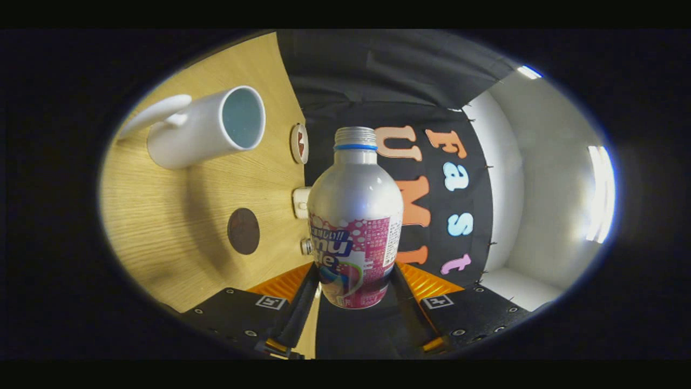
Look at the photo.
Between the point at (370, 295) and the silver bottle at (357, 216), the one that lies farther from the camera is the point at (370, 295).
The estimated depth of the point at (372, 259) from the camera is 11 cm.
The camera depth at the point at (328, 268) is 11 cm.
